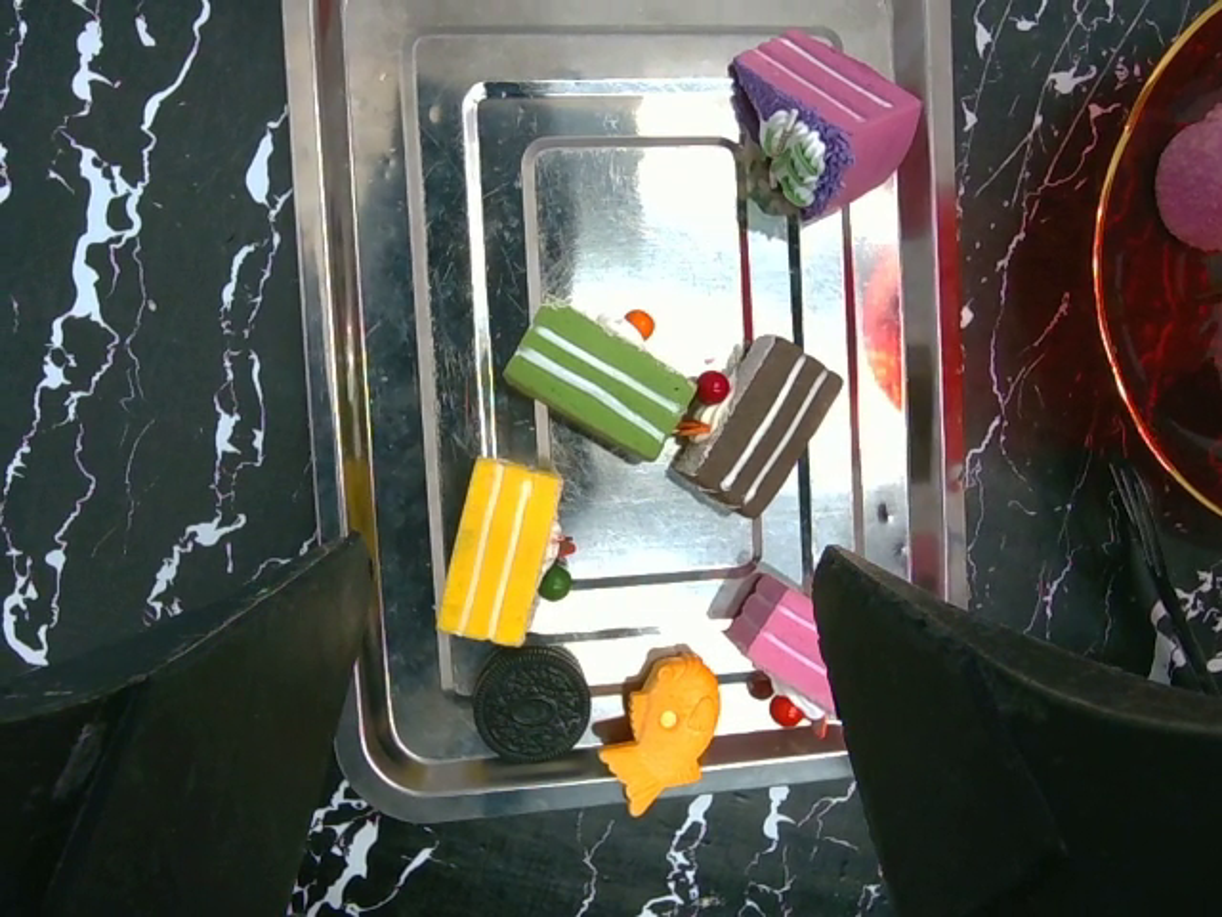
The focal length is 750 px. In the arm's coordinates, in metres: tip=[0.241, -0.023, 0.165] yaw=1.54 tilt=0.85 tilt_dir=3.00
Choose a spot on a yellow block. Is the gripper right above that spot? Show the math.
Yellow block: at (510, 505)
Spot straight below the gripper: (551, 508)
Offset right in the picture ≈ -0.015 m
Offset up in the picture ≈ 0.002 m
Picture right, in the arm's axes = (cos(yaw), sin(yaw)) = (cos(1.54), sin(1.54)) = (0.031, 1.000)
Picture up, in the arm's axes = (-sin(yaw), cos(yaw)) = (-1.000, 0.031)
Move = offset right × picture right + offset up × picture up = -0.015 × (0.031, 1.000) + 0.002 × (-1.000, 0.031) = (-0.002, -0.015) m
New position = tip + move = (0.241, -0.023) + (-0.002, -0.015) = (0.239, -0.038) m
Distance to move = √((-0.002)² + (-0.015)²) = 0.015 m
Lined up (within 0.02 m)? 0.015 < 0.02, so yes
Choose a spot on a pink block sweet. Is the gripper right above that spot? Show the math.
Pink block sweet: at (774, 631)
Spot straight below the gripper: (551, 508)
Offset right in the picture ≈ 0.083 m
Offset up in the picture ≈ -0.046 m
Picture right, in the arm's axes = (cos(yaw), sin(yaw)) = (cos(1.54), sin(1.54)) = (0.031, 1.000)
Picture up, in the arm's axes = (-sin(yaw), cos(yaw)) = (-1.000, 0.031)
Move = offset right × picture right + offset up × picture up = 0.083 × (0.031, 1.000) + (-0.046) × (-1.000, 0.031) = (0.049, 0.082) m
New position = tip + move = (0.241, -0.023) + (0.049, 0.082) = (0.290, 0.059) m
Distance to move = √(0.049² + 0.082²) = 0.096 m
Lined up (within 0.02 m)? 0.096 ≥ 0.02, so no
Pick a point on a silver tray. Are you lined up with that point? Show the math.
Silver tray: at (499, 157)
Spot straight below the gripper: (551, 508)
Offset right in the picture ≈ -0.020 m
Offset up in the picture ≈ 0.134 m
Picture right, in the arm's axes = (cos(yaw), sin(yaw)) = (cos(1.54), sin(1.54)) = (0.031, 1.000)
Picture up, in the arm's axes = (-sin(yaw), cos(yaw)) = (-1.000, 0.031)
Move = offset right × picture right + offset up × picture up = -0.020 × (0.031, 1.000) + 0.134 × (-1.000, 0.031) = (-0.135, -0.016) m
New position = tip + move = (0.241, -0.023) + (-0.135, -0.016) = (0.106, -0.039) m
Distance to move = √((-0.135)² + (-0.016)²) = 0.136 m
Lined up (within 0.02 m)? 0.136 ≥ 0.02, so no
